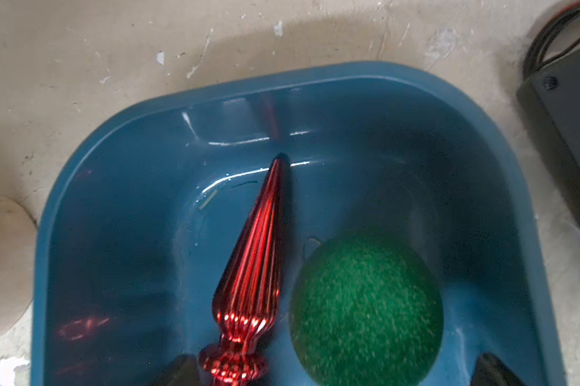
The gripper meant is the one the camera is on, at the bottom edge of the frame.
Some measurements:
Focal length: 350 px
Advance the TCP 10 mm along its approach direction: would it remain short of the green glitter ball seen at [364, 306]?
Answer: Yep
